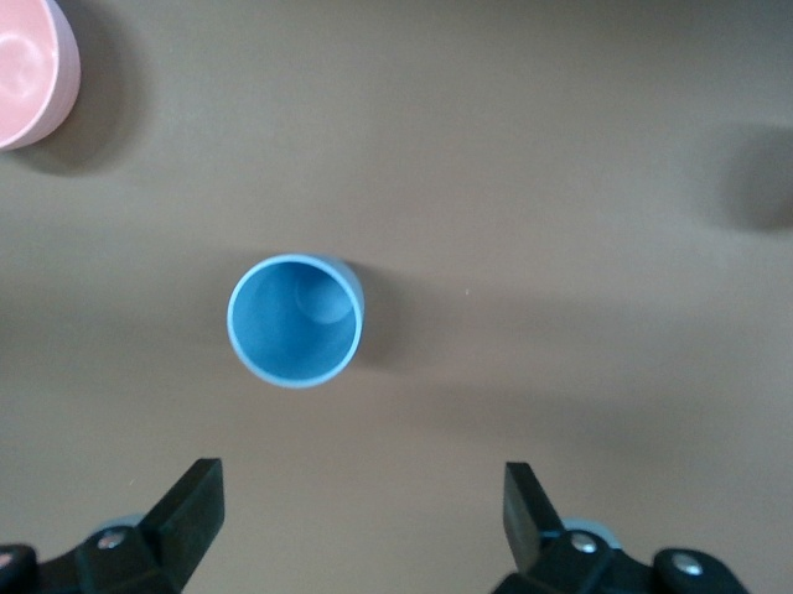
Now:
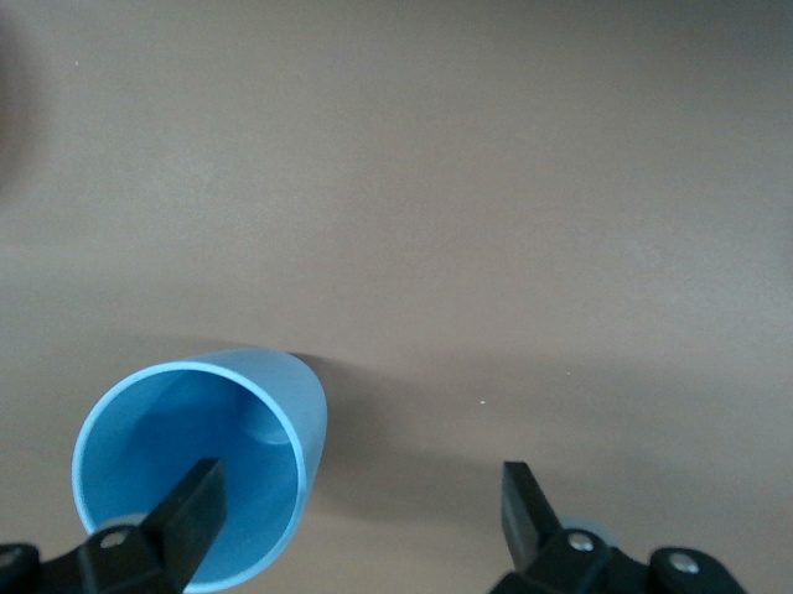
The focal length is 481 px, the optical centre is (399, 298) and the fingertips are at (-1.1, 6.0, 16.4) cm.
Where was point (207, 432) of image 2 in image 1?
[284, 314]
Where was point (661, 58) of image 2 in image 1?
[597, 41]
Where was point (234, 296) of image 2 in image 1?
[294, 220]
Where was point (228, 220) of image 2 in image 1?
[287, 167]
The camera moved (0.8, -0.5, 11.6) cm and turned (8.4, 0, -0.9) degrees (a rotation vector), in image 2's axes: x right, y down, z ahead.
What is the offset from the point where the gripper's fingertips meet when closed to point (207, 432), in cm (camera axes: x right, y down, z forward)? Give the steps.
Same point in image 1: (284, 314)
Lens distortion: small
With the camera's turn undone = (284, 314) rotated by (-8.4, 0, 0.9) degrees = (281, 384)
Parallax in x = 281 - 207 = 74 px
Pixels from centre = 281 - 399 = -118 px
Depth = (focal length * move right - pixels from centre * move ahead) / parallax = (481 * 0.8 - (-118) * 11.6) / 74 = (384.8 - (-1368.8)) / 74 = 1753.6 / 74 = 23.7 cm
Right of the camera = (x - centre x) * depth / focal length = (207 - 399) * 23.7 / 481 = -9.5 cm
Down from the camera = (y - centre y) * depth / focal length = (432 - 298) * 23.7 / 481 = 6.6 cm
Offset = (right, down, depth) - fingertips = (-9.5, 6.6, 23.7) - (-1.1, 6.0, 16.4) = (-8.4, 0.6, 7.3) cm
If I closed now, would that point be between the fingertips? no
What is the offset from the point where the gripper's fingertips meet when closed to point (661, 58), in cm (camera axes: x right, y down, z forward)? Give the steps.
Same point in image 1: (597, 41)
Lens distortion: small
With the camera's turn undone = (597, 41) rotated by (-8.4, 0, 0.9) degrees = (588, 128)
Parallax in x = 588 - 661 = -73 px
Pixels from centre = 588 - 399 = 189 px
Depth = (focal length * move right - pixels from centre * move ahead) / parallax = (481 * 0.8 - 189 * 11.6) / (-73) = (384.8 - 2192.4) / (-73) = -1807.6 / (-73) = 24.8 cm
Right of the camera: about 13.7 cm
Down from the camera: about -12.6 cm
Offset = (right, down, depth) - fingertips = (13.7, -12.6, 24.8) - (-1.1, 6.0, 16.4) = (14.8, -18.6, 8.4) cm
If I closed now, would that point be between the fingertips? no
